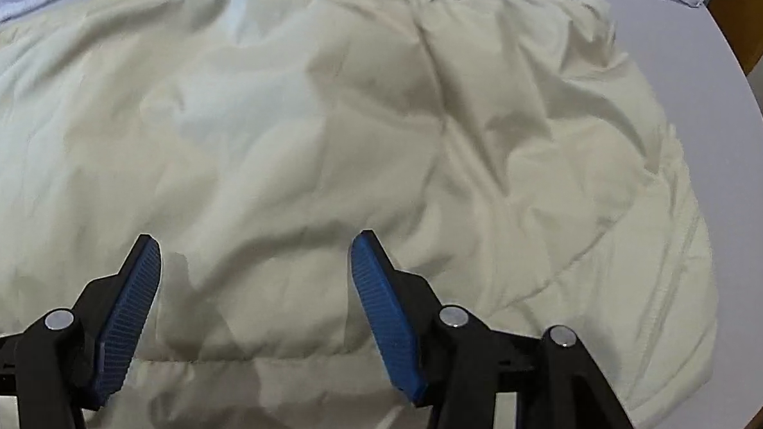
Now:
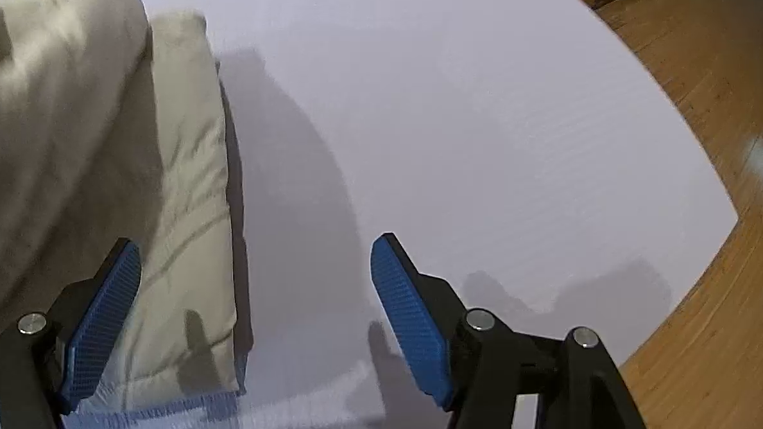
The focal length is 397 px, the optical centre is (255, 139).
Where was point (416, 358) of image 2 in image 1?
on the gripper
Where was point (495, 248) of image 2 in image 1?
out of view
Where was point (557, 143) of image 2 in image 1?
out of view
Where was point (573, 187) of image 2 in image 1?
out of view
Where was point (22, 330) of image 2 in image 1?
on the gripper
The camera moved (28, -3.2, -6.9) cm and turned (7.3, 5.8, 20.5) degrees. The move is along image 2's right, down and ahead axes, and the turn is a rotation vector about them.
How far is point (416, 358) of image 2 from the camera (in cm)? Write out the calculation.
Same point in image 1: it moves with the camera, so can't triangulate
Depth by eye ≈ 7.2 cm
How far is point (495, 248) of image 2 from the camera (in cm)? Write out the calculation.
Same point in image 1: out of view, so can't triangulate
Depth by eye ≈ 14.6 cm
